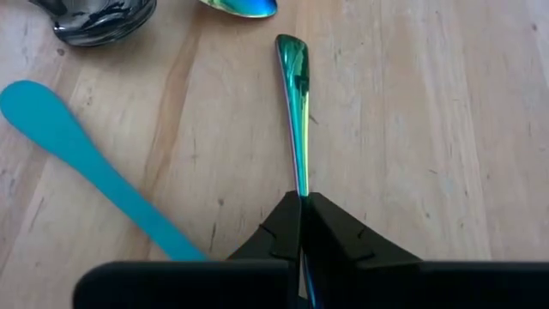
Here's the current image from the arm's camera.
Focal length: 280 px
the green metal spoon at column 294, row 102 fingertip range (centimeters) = 3.9
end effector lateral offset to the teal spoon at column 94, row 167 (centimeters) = 6.9 to the left
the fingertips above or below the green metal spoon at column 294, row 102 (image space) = below
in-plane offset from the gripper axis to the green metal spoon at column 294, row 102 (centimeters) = 0.4 to the left and 3.8 up
